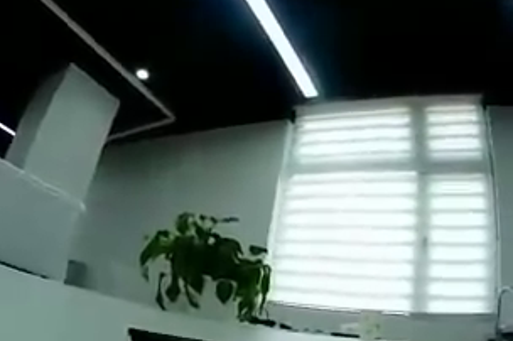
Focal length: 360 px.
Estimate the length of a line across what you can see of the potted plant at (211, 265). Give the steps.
Real size ≈ 40.6 cm
Edges: (141, 253), (269, 275)
Size in the image = √((269 − 141)² + (275 − 253)²) = 130 px
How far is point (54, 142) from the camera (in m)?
2.512
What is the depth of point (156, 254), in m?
1.030
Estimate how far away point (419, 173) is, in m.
2.586
